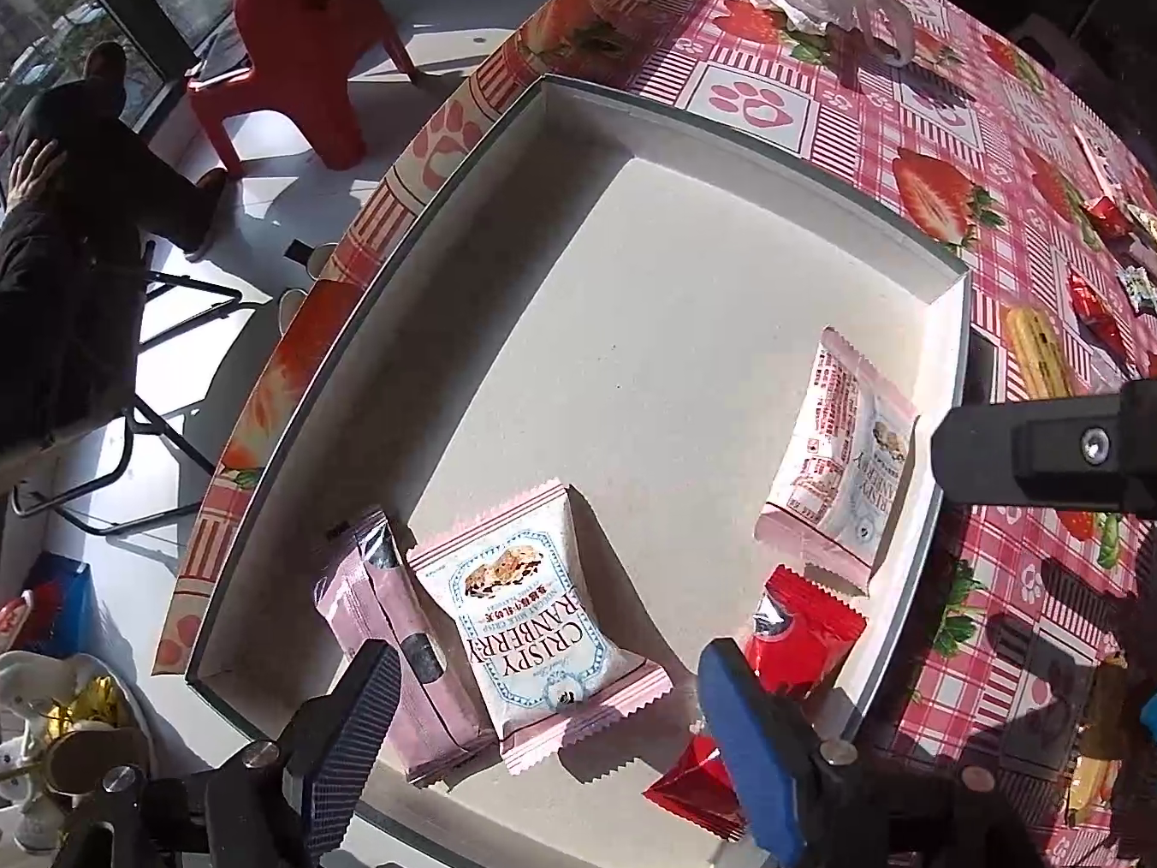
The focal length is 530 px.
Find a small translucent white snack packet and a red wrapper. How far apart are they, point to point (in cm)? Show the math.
Small translucent white snack packet: pixel (553, 680), depth ≈ 15.0 cm
Red wrapper: pixel (805, 630), depth ≈ 15.4 cm
Difference in the image plane ≈ 8.3 cm
Depth difference = 15.4 - 15.0 = 0.4 cm
Total distance = √(difference in the image plane² + depth difference²) = √(8.3² + 0.4²) = 8.3 cm
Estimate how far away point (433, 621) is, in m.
0.167
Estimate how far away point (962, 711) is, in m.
0.157
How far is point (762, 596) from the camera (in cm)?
16.2
